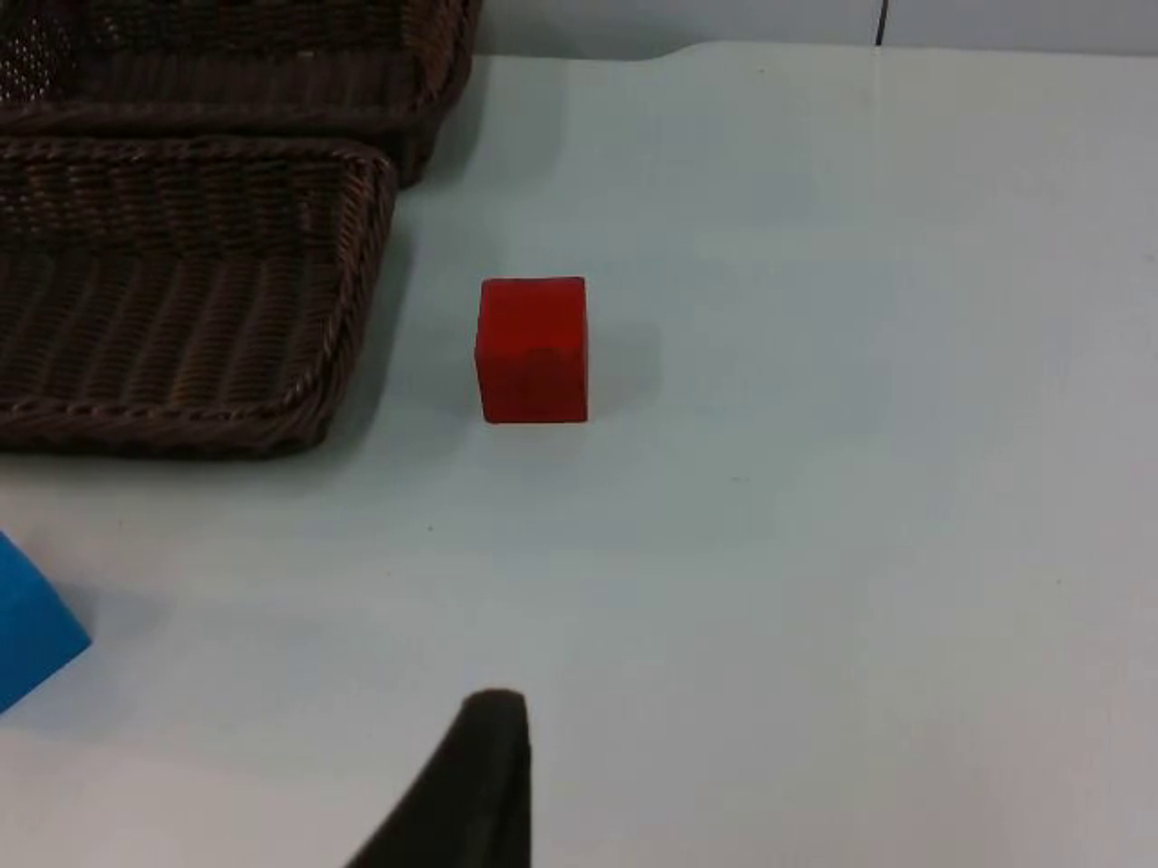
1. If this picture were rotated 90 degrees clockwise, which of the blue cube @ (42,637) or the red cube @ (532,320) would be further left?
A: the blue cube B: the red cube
A: the blue cube
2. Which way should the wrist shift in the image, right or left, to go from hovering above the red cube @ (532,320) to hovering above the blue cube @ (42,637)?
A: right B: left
B: left
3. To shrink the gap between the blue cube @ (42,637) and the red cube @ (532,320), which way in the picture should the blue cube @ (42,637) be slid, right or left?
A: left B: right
B: right
